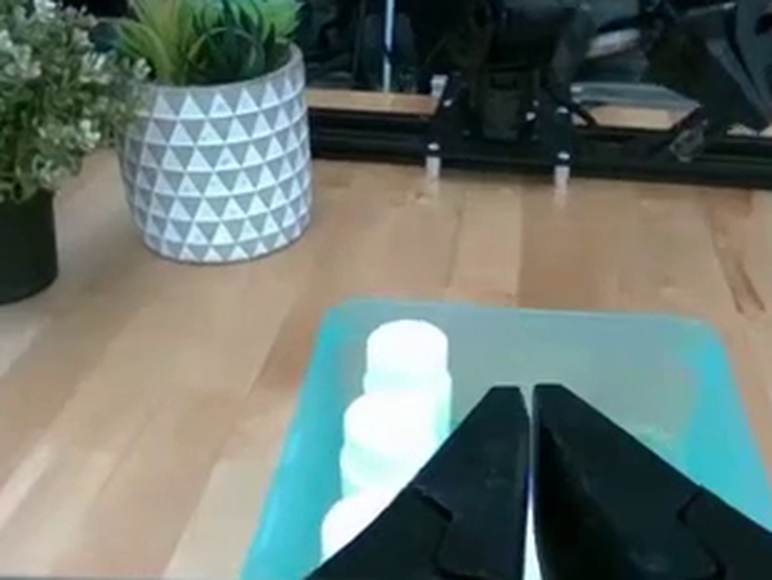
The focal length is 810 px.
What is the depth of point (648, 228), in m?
0.622
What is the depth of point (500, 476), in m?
0.078
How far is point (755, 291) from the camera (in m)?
0.550
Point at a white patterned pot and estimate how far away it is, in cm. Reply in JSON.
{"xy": [216, 151], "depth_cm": 51.6}
